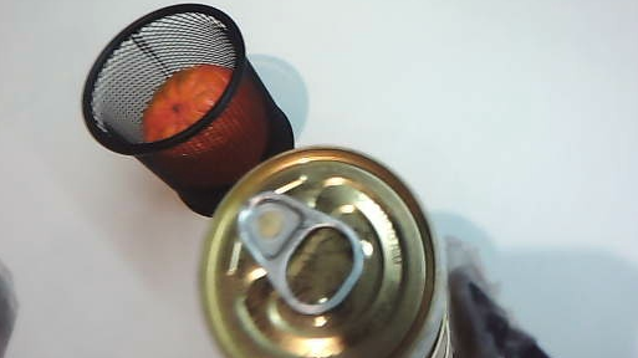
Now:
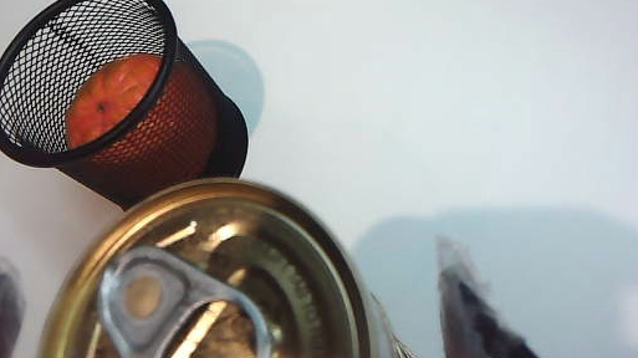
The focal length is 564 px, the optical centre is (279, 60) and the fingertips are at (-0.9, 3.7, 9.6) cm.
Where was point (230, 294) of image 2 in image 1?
[333, 222]
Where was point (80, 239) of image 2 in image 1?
[144, 227]
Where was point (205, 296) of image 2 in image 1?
[315, 223]
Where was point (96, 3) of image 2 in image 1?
[172, 20]
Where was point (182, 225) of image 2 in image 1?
[294, 178]
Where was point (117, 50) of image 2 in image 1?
[185, 61]
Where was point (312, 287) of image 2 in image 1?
[392, 218]
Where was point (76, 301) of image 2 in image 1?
[222, 228]
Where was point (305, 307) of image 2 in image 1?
[387, 231]
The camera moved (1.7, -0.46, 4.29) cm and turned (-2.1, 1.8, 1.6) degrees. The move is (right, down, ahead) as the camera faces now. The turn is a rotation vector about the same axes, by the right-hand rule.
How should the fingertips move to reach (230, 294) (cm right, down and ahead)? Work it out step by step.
Same point in image 1: (333, 222)
Lens distortion: small
Corrected for the turn = (333, 222) rotated by (2.1, -1.8, -1.6) degrees = (319, 198)
Parallax in y = 198 - 294 = -96 px
Pixels from centre = 198 - 60 = 138 px
Depth = (focal length * move down - pixels from centre * move ahead) / parallax = (564 * (-0.46) - 138 * 4.29) / (-96) = (-259.44 - 592.02) / (-96) = -851.46 / (-96) = 8.9 cm
Right of the camera = (x - centre x) * depth / focal length = (230 - 279) * 8.9 / 564 = -0.8 cm
Down from the camera = (y - centre y) * depth / focal length = (294 - 60) * 8.9 / 564 = 3.7 cm
Offset = (right, down, depth) - fingertips = (-0.8, 3.7, 8.9) - (-0.9, 3.7, 9.6) = (0.1, 0.0, -0.7) cm
Between the fingers? yes
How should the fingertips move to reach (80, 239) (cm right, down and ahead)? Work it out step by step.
Same point in image 1: (144, 227)
Lens distortion: small
Corrected for the turn = (144, 227) rotated by (2.1, -1.8, -1.6) degrees = (131, 210)
Parallax in x = 131 - 80 = 51 px
Pixels from centre = 131 - 279 = -148 px
Depth = (focal length * move right - pixels from centre * move ahead) / parallax = (564 * 1.7 - (-148) * 4.29) / 51 = (958.8 - (-634.92)) / 51 = 1593.72 / 51 = 31.2 cm
Right of the camera = (x - centre x) * depth / focal length = (80 - 279) * 31.2 / 564 = -11.0 cm
Down from the camera = (y - centre y) * depth / focal length = (239 - 60) * 31.2 / 564 = 9.9 cm
Offset = (right, down, depth) - fingertips = (-11.0, 9.9, 31.2) - (-0.9, 3.7, 9.6) = (-10.1, 6.2, 21.6) cm
Between the fingers? no
